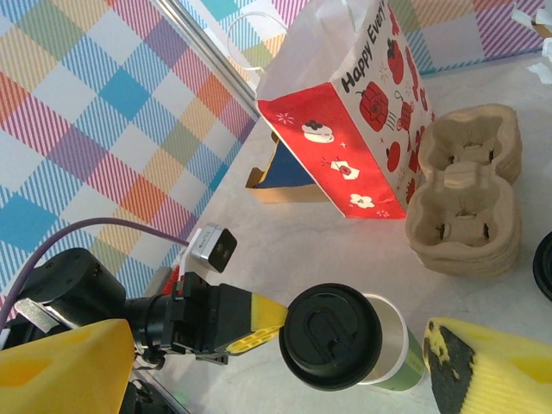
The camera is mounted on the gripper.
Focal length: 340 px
Query: Does a push to the left in the image carry the black lid at (330, 336) toward or away from the stacked pulp carriers at (466, 190)?
Result: away from
Query: A person faces the camera. To push the stacked pulp carriers at (466, 190) toward the black lid at (330, 336), which way should they slide it, their right or left?
Result: right
